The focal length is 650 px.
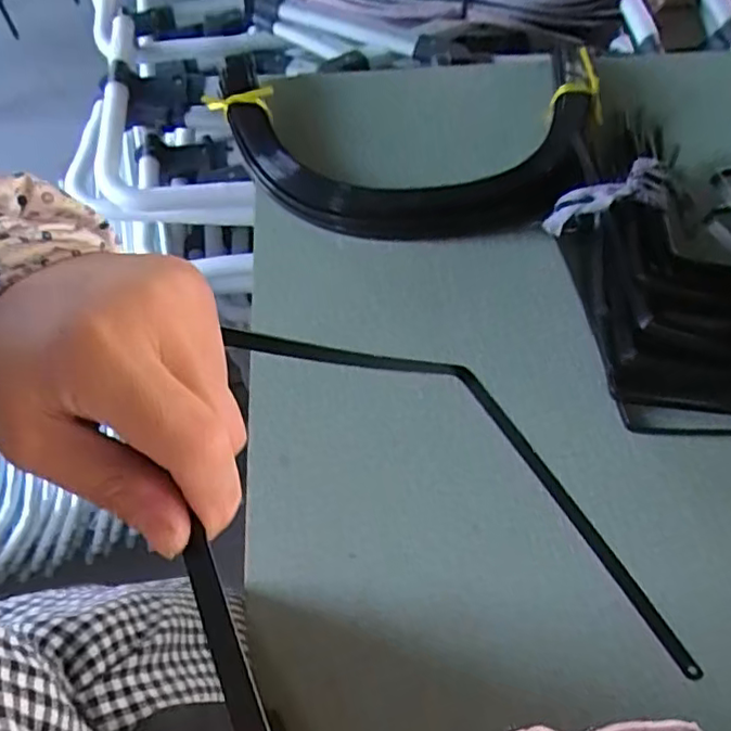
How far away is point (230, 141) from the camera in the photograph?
1.119 metres

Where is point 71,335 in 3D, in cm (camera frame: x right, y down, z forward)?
(-8.4, -0.9, 18.6)

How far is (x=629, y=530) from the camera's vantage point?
56.8 centimetres

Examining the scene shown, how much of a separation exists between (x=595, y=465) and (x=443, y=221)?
306 millimetres

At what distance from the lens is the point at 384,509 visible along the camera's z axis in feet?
1.919

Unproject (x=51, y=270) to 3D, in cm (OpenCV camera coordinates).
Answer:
(-10.3, -3.1, 21.4)

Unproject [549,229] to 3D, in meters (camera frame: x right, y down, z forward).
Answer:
(0.192, -0.142, 0.677)

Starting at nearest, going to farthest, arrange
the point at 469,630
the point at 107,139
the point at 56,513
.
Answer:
the point at 469,630
the point at 56,513
the point at 107,139

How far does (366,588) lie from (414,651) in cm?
6.3

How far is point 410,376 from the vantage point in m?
0.635

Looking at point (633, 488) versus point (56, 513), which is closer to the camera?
point (633, 488)

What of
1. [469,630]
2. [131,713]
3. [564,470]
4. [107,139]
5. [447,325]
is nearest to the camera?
[131,713]

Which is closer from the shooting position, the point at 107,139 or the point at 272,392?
the point at 272,392

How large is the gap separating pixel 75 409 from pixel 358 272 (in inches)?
21.75

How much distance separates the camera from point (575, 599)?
543 millimetres

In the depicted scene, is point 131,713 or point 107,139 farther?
point 107,139

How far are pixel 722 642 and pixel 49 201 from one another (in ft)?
1.844

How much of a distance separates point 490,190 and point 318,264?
208mm

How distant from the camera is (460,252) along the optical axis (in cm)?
71.3

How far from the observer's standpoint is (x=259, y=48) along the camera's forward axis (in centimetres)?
110.8

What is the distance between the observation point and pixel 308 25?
41.97 inches

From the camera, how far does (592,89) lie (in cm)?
76.2

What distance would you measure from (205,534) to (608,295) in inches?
19.84
